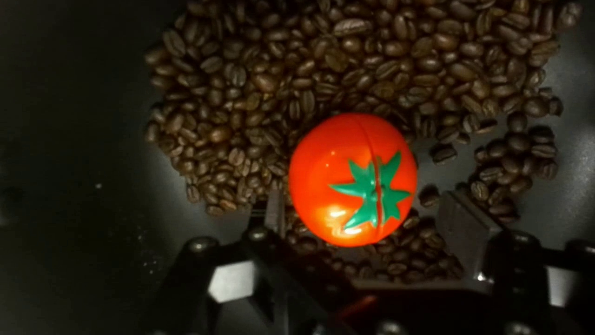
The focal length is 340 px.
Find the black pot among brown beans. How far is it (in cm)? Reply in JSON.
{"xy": [260, 83], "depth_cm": 15.9}
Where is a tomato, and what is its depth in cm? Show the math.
Pixel: (348, 181)
Edge pixels: (316, 126), (390, 234)
Size in the image = √((390 − 316)² + (234 − 126)²) = 131 px
True size ≈ 5.6 cm
Depth = focal length × true size ÷ size in the image = 340 × 5.6 ÷ 131 = 14.5 cm
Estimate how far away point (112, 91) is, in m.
0.144
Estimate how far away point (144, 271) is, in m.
0.179
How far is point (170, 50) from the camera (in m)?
0.151
